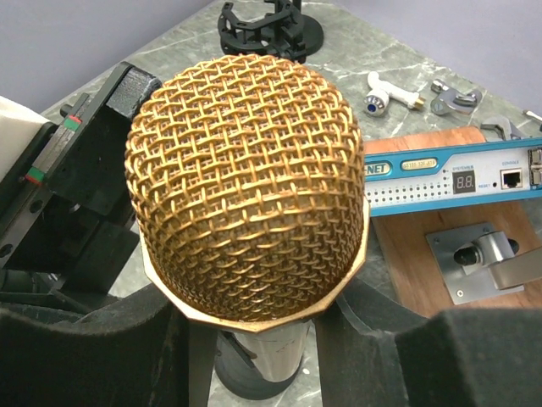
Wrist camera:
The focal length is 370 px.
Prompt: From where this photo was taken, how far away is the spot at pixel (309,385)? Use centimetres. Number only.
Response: 43.7

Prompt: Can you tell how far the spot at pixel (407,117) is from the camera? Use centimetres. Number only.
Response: 61.8

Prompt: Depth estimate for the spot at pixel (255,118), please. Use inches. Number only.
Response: 2.6

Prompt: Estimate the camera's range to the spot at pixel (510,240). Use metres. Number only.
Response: 0.462

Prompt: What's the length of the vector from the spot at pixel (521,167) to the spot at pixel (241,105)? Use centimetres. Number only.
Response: 26.7

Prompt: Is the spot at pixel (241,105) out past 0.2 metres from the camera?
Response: nope

